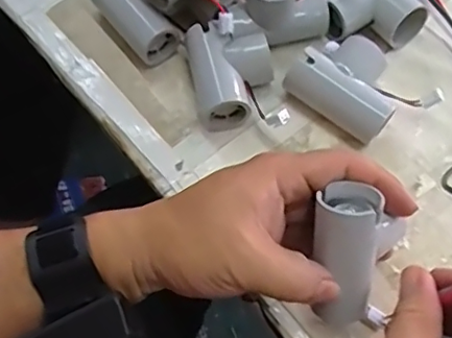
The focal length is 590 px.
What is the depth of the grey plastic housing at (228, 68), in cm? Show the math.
Opposite edges: (231, 19), (231, 127)
True span ≈ 7.6 cm
Span in the image = 127 - 19 = 108 px
Distance from the camera = focal length · true span / span in the image = 590 · 7.6 / 108 = 41.5 cm
